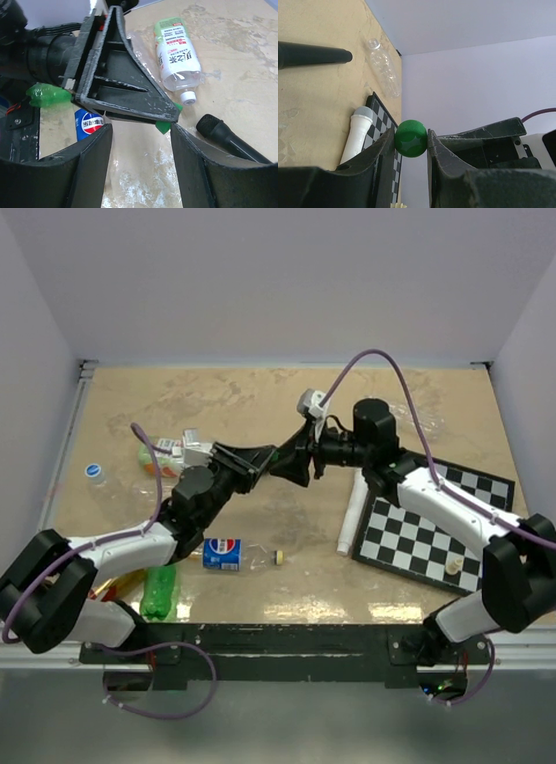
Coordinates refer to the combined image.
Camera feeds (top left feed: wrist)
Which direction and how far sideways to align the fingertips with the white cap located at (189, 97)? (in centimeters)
Roughly 9.4 cm right for the white cap located at (189, 97).
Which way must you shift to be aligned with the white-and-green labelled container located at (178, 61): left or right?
Right, I think.
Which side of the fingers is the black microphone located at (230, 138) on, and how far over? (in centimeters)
For the black microphone located at (230, 138): 15.7 cm right.
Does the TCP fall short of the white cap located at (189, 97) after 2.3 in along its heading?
yes
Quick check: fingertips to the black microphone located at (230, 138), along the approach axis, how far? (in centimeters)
Roughly 6.7 cm ahead of the tips.
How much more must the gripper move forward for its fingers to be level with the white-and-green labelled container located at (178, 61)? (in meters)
Around 0.218 m forward.
